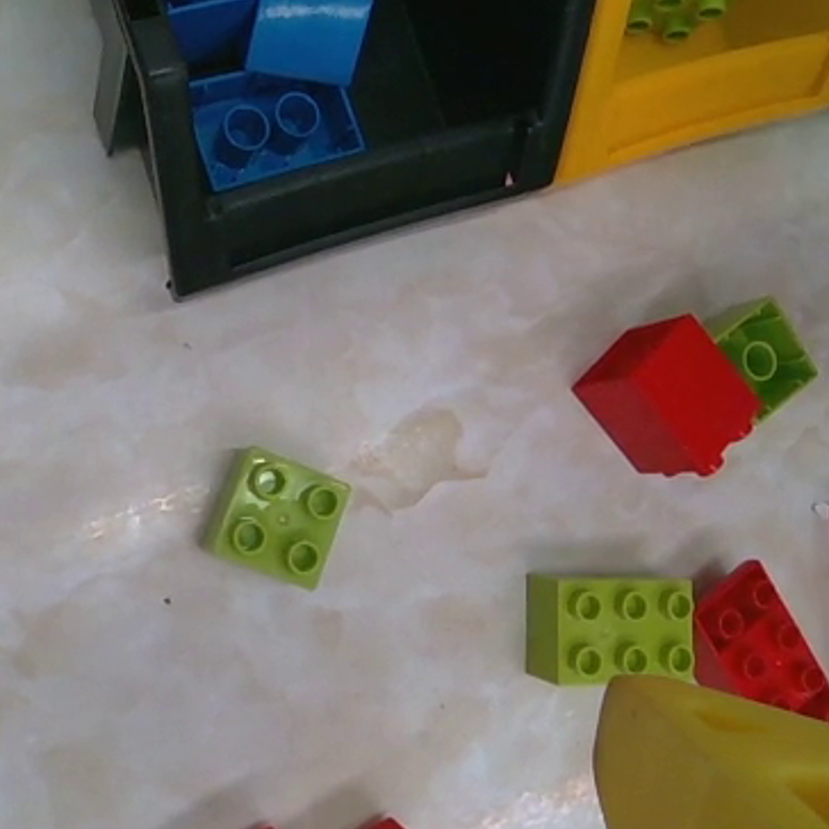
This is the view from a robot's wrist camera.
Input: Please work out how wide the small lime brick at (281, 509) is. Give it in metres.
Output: It measures about 0.033 m.
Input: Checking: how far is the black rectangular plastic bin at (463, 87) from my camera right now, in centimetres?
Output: Roughly 27.7 cm.
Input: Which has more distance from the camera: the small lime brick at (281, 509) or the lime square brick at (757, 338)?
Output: Farther: the lime square brick
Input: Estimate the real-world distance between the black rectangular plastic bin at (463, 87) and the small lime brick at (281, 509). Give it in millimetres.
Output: I get 141 mm.
